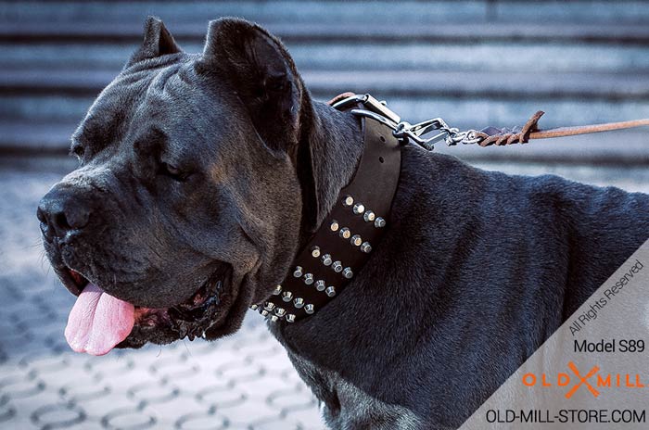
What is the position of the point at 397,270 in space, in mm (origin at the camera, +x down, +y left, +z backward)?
(147, -194, -2262)

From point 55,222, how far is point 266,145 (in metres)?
0.56

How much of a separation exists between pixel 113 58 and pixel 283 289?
7289 mm

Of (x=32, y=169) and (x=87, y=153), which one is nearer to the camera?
(x=87, y=153)

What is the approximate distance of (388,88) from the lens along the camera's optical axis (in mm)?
7836

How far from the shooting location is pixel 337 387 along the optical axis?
7.49 ft

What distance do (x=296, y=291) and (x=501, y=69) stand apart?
246 inches

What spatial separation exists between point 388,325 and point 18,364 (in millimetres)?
2823

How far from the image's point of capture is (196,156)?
211 centimetres

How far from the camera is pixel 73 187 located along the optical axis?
211cm

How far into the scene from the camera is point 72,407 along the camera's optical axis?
388 centimetres

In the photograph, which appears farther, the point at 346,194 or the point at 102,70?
the point at 102,70

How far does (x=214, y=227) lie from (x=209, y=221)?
0.02 m

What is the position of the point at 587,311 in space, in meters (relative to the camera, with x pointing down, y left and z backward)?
(0.25, -0.69, -2.22)

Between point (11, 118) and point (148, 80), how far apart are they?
24.3 ft

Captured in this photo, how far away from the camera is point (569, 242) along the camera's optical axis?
2299 millimetres

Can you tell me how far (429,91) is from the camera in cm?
779

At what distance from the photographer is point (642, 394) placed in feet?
7.22

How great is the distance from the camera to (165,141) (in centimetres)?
212

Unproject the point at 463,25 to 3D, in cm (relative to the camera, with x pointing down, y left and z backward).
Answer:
(-184, -134, -820)

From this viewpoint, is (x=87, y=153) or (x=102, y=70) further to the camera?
(x=102, y=70)
